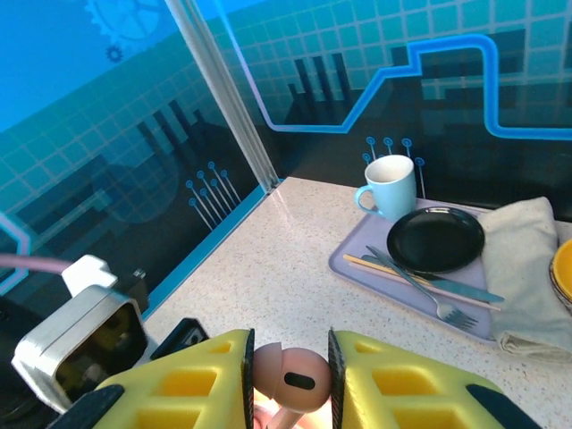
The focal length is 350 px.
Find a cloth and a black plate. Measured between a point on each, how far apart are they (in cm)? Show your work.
Cloth: pixel (533, 325), depth ≈ 40.3 cm
Black plate: pixel (433, 239), depth ≈ 58.3 cm
Gap across the image ≈ 9.9 cm
Depth gap = 58.3 - 40.3 = 18.0 cm
Distance = √(gap across the image² + depth gap²) = √(9.9² + 18.0²) = 20.5 cm
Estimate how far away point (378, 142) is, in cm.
66.5
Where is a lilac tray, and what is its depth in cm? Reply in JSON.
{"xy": [372, 230], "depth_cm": 66.3}
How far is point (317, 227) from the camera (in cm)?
73.5
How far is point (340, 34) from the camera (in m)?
0.565
